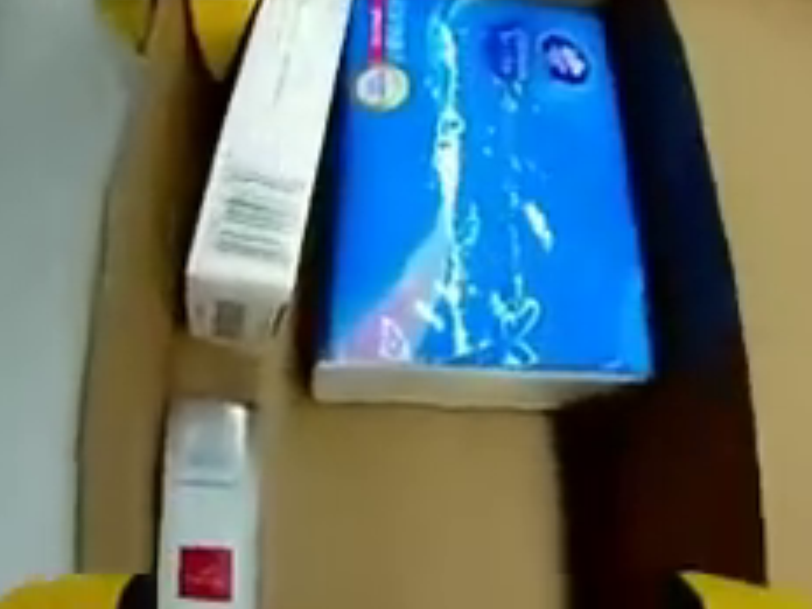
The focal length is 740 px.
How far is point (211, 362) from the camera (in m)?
0.239
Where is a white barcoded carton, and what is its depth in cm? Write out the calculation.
Location: (267, 152)
Edge pixels: (217, 144), (320, 164)
Apparent size = √((320 − 217)² + (164 − 144)²) = 105 px
Real size ≈ 3.0 cm
Depth = focal length × real size ÷ apparent size = 740 × 3.0 ÷ 105 = 21.1 cm
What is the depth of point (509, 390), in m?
0.216
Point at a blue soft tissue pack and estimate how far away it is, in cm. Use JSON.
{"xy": [484, 187], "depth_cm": 21.7}
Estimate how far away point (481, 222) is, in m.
0.212
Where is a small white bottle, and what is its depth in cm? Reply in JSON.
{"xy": [208, 586], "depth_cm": 18.5}
